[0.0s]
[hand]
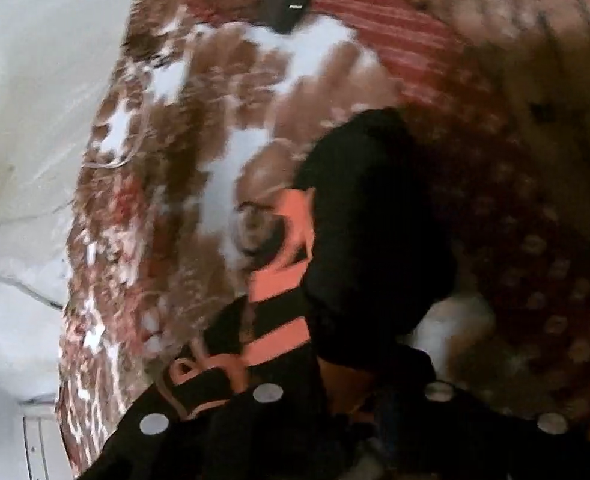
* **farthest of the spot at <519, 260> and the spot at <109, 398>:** spot at <109, 398>
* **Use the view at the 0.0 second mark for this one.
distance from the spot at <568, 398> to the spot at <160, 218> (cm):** 43.4
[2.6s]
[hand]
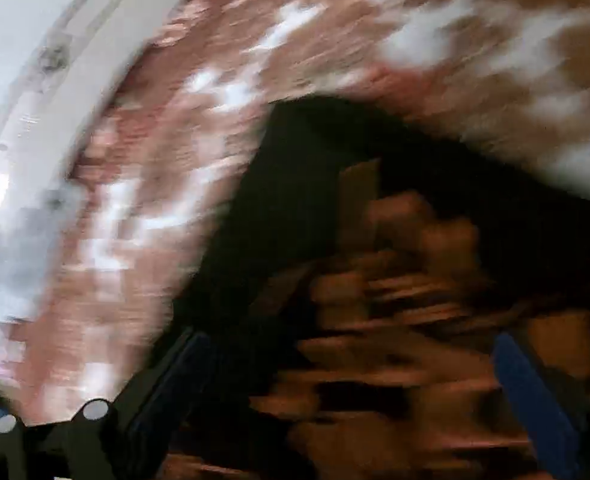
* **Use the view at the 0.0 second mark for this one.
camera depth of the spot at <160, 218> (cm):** 43.2
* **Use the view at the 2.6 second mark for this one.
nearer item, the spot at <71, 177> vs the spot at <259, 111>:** spot at <259, 111>
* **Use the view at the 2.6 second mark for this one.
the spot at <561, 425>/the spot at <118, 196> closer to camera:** spot at <561, 425>
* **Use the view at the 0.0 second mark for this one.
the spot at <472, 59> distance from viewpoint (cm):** 16.0
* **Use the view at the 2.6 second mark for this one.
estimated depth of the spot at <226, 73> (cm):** 53.0
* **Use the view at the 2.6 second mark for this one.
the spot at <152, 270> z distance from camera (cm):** 45.6
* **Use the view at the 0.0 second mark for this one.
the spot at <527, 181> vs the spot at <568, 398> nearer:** spot at <568, 398>
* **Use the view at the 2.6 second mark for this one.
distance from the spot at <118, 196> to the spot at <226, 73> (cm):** 27.6
